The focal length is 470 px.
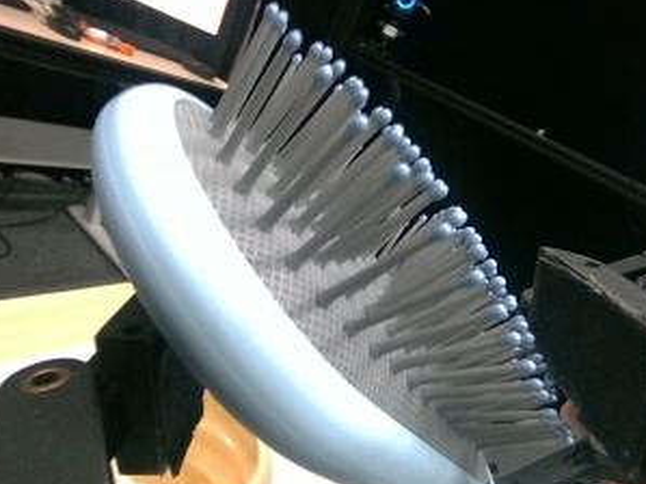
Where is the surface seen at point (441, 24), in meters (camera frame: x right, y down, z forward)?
(0.351, -0.640, 1.375)

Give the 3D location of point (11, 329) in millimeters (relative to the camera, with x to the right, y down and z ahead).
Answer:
(-275, 77, 419)

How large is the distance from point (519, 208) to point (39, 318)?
3.749 feet

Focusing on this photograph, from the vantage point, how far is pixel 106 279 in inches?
63.48

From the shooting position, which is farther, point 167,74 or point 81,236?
point 81,236

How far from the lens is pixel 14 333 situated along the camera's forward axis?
0.41 metres

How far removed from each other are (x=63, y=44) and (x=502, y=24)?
108.3cm

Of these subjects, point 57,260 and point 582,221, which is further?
point 57,260

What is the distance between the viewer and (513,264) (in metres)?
1.26

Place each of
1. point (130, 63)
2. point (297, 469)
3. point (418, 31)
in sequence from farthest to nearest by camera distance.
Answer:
point (418, 31), point (130, 63), point (297, 469)

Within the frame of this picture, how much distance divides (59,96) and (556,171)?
1542 mm

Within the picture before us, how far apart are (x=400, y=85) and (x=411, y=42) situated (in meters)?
0.13

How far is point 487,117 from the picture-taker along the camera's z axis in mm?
1267

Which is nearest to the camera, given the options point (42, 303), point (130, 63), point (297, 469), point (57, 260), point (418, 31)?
point (297, 469)

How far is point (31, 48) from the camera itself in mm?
910

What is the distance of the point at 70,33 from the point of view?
3.607ft

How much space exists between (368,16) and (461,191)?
59.8 cm

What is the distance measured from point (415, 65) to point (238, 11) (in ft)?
2.33

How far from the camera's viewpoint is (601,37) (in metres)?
1.14

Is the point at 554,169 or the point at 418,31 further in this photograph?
the point at 418,31

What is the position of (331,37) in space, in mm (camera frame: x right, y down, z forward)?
(27, -617, 1423)

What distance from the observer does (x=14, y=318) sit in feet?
1.41

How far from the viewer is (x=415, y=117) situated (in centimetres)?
143.1
